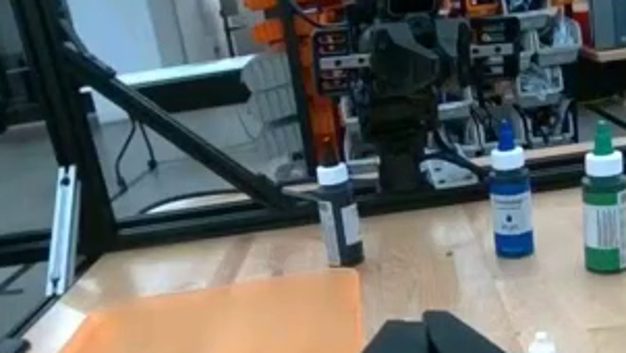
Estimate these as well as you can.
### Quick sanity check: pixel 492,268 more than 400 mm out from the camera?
yes

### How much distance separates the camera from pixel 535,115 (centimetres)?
222.1

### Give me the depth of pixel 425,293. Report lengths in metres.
0.532

